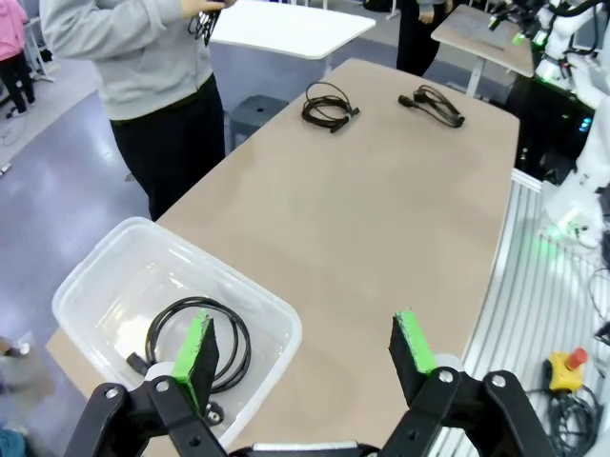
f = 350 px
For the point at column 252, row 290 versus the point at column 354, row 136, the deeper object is the point at column 354, row 136.
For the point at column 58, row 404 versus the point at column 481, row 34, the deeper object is the point at column 481, row 34.
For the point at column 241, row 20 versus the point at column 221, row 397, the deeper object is the point at column 241, row 20.
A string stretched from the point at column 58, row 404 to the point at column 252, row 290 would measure 1474 millimetres.
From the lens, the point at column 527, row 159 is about 1759 millimetres away.
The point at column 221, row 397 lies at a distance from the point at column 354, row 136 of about 625 millimetres.
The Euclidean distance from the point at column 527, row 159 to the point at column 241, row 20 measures 1772 millimetres.
